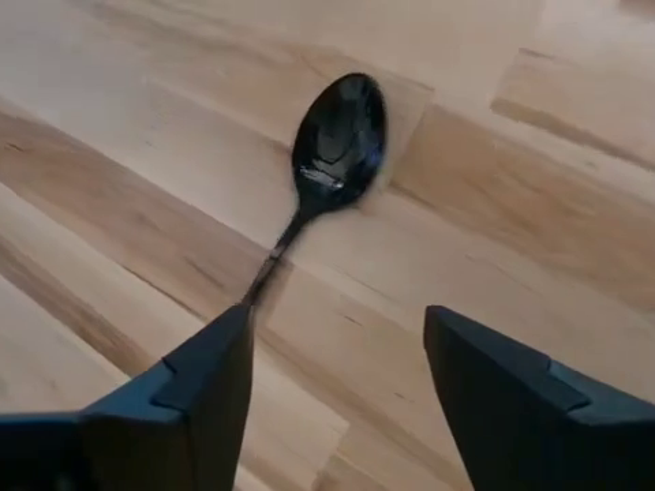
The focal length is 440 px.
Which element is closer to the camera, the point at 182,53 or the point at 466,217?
the point at 466,217

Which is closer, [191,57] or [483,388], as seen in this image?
[483,388]

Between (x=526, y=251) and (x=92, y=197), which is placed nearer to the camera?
(x=526, y=251)

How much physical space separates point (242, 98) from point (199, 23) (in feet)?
0.152

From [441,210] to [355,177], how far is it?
0.035 metres

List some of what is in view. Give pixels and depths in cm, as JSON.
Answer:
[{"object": "handle", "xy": [268, 268], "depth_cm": 19.0}]

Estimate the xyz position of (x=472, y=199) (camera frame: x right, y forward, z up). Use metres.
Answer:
(0.054, 0.167, 0.017)

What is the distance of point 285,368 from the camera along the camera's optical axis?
0.605ft

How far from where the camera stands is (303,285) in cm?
18.5

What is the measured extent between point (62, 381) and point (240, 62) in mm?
182

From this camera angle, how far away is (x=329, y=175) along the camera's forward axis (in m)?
0.172

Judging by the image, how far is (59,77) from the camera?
0.234 m

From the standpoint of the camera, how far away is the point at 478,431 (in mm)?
81

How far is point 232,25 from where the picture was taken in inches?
8.00

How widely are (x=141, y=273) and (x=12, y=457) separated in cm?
18.8

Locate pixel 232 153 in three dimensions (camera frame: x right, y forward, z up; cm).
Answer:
(-4.3, 19.9, 4.2)

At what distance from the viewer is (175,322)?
0.663 ft

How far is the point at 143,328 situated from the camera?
0.207 m
